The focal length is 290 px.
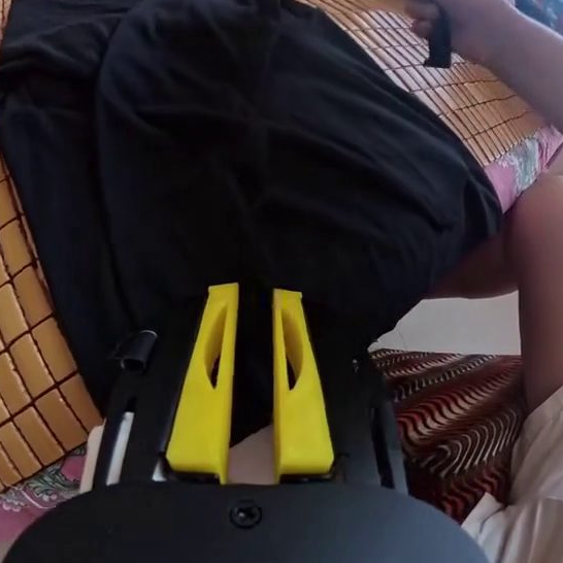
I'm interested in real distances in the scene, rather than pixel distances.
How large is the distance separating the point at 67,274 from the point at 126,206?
67 millimetres

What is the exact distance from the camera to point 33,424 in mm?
151

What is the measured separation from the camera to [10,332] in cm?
15.8

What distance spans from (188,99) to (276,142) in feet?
0.30

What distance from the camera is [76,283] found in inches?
6.82

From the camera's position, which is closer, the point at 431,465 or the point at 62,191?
the point at 62,191

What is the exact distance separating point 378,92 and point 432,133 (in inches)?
3.22

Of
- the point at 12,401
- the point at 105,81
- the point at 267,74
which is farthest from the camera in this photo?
the point at 267,74

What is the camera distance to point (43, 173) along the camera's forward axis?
0.571 ft

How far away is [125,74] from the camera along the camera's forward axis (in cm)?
20.5

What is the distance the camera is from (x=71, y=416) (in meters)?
0.16

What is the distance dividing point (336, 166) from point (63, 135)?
0.24 meters

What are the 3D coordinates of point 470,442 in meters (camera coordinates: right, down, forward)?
(0.225, 0.185, 0.268)

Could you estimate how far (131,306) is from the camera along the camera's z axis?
183mm

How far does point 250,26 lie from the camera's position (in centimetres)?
24.6

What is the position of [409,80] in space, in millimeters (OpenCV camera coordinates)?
(189, -285, 338)

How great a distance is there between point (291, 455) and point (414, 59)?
53.8 cm

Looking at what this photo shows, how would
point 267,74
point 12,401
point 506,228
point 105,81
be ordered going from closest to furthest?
point 12,401, point 105,81, point 267,74, point 506,228

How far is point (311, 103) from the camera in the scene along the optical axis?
26.2 cm

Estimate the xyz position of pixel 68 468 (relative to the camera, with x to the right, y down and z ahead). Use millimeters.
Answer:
(-162, 146, 157)

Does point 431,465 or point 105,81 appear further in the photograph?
point 431,465

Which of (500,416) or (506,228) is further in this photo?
(506,228)

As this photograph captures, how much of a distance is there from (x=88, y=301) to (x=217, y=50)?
0.27 m
